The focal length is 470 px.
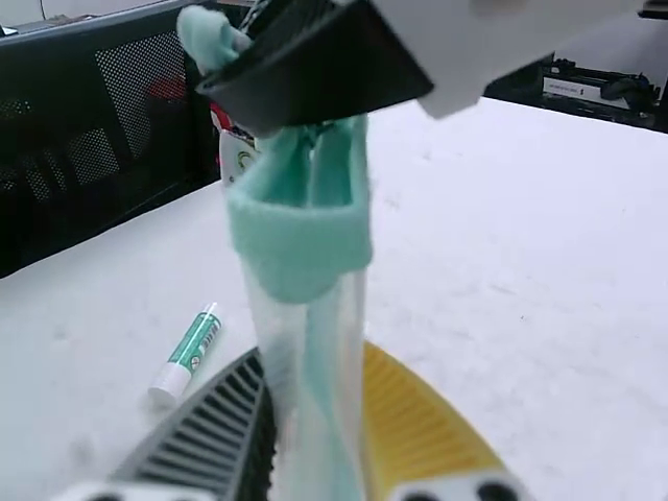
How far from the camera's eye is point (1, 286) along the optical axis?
1.409 feet

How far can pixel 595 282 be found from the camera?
0.358 m

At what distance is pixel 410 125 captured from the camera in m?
0.620

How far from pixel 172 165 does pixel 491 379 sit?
0.549 metres

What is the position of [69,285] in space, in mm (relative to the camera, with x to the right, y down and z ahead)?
(-235, 29, 421)

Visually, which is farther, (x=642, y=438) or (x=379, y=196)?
(x=379, y=196)

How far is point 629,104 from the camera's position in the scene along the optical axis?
1742mm

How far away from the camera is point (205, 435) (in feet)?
0.301

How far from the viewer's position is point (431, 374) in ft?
1.008

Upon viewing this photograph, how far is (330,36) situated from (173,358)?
0.277 metres

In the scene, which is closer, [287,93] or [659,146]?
[287,93]

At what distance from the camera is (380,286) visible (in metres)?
0.379

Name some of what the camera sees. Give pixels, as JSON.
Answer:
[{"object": "pouch", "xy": [303, 244]}]

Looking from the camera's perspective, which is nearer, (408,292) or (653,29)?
(408,292)

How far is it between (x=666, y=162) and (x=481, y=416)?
38.0 cm

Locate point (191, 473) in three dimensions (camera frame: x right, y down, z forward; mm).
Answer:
(-25, 39, 83)

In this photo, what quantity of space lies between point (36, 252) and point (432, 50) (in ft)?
2.100

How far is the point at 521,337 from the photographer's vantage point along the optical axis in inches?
12.73
